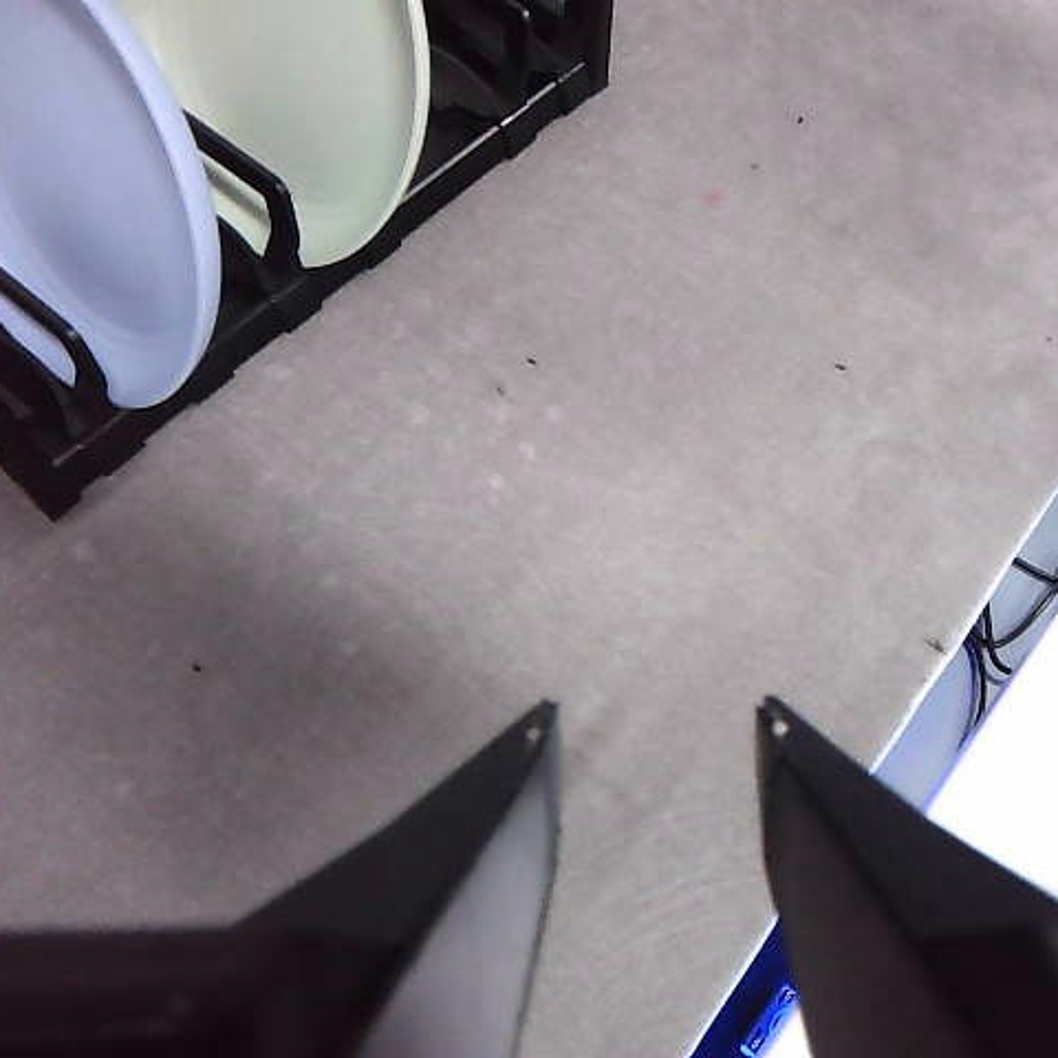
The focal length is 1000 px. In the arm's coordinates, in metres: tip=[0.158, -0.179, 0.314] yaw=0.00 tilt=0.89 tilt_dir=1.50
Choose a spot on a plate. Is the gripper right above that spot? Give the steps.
Plate: pixel (71, 164)
Spot straight below the gripper: (597, 1007)
Offset right in the picture ~ -0.235 m
Offset up in the picture ~ 0.316 m
Picture right, in the arm's axes = (cos(yaw), sin(yaw)) = (cos(0.00), sin(0.00)) = (1.000, 0.000)
Picture up, in the arm's axes = (-sin(yaw), cos(yaw)) = (0.000, 1.000)
Move = offset right * picture right + offset up * picture up = -0.235 * (1.000, 0.000) + 0.316 * (0.000, 1.000) = (-0.235, 0.316) m
New position = tip + move = (0.158, -0.179) + (-0.235, 0.316) = (-0.077, 0.137) m
Distance to move = sqrt((-0.235)**2 + 0.316**2) = 0.394 m
Lined up (within 0.02 m)? 0.394 >= 0.02, so no
